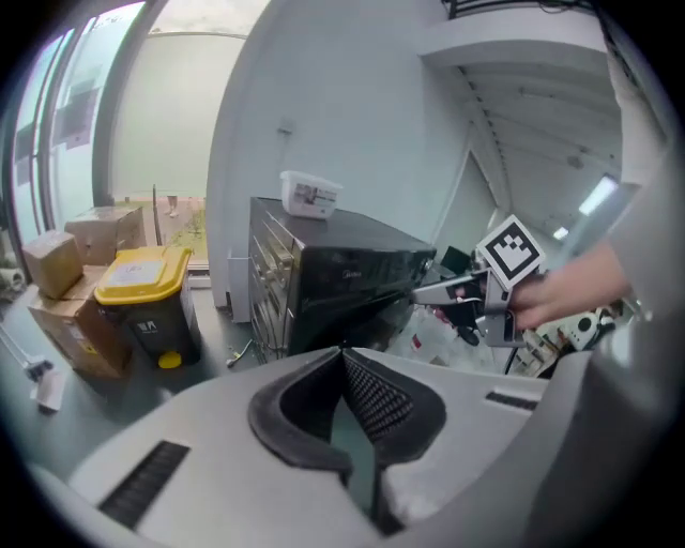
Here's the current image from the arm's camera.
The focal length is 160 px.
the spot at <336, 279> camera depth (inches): 11.4
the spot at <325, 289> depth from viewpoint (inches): 11.2
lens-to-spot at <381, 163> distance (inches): 42.4
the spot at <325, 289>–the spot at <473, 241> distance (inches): 185.7
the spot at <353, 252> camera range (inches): 11.2
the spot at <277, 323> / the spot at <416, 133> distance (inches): 65.9
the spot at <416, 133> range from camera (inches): 41.7
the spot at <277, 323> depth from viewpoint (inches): 13.0
